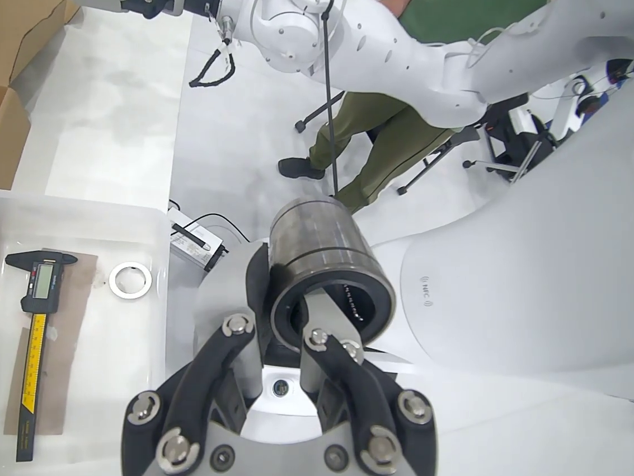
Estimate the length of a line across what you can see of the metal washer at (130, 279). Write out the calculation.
Real size ≈ 5.1 cm
Edge pixels: (130, 261), (130, 299)
Size in the image = 299 - 261 = 38 px
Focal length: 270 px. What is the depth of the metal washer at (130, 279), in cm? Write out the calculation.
Depth = focal length * real size / size in the image = 270 * 5.1 / 38 = 36.2 cm
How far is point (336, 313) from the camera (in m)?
0.106
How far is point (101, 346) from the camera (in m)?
0.326
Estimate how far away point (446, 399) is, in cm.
151.7
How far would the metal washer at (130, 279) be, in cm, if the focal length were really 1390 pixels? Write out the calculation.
Depth = focal length * real size / size in the image = 1390 * 5.1 / 38 = 186.6 cm
